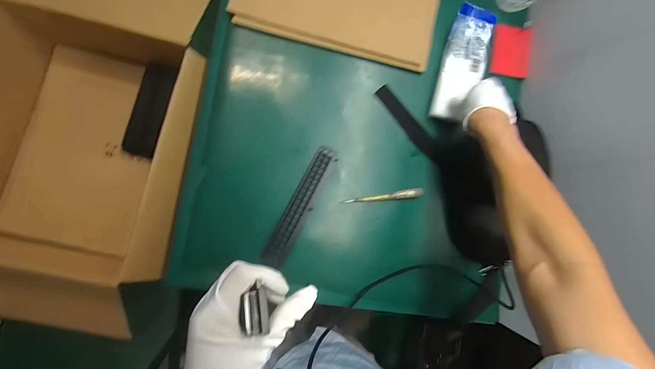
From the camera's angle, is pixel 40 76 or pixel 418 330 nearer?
pixel 40 76

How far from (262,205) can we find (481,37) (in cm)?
53.2

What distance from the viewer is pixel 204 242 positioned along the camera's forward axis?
0.511 meters

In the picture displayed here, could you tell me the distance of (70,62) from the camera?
0.814 m

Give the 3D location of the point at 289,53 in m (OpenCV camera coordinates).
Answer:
(-0.078, -0.266, 0.593)

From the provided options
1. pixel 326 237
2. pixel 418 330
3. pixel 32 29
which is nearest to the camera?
pixel 326 237

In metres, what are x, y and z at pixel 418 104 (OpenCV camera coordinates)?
(0.180, -0.159, 0.580)

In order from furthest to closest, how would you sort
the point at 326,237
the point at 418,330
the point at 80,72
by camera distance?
the point at 418,330
the point at 80,72
the point at 326,237

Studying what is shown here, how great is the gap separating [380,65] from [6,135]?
35.69 inches

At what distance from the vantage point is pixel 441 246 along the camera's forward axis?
1.885 feet

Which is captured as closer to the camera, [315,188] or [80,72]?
[315,188]

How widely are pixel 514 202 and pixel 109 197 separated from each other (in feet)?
3.710

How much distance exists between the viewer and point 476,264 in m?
0.549

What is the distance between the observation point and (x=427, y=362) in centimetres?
109.2

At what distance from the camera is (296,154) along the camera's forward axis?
0.587 meters

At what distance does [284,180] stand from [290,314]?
1.160 ft

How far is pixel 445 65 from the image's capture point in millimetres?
561

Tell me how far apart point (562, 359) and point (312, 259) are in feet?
1.399

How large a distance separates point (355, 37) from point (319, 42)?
7.5 cm

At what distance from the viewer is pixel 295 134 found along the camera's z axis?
592mm

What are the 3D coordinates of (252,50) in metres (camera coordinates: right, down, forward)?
(-0.148, -0.264, 0.576)

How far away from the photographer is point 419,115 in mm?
575

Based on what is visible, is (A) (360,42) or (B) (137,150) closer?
(A) (360,42)
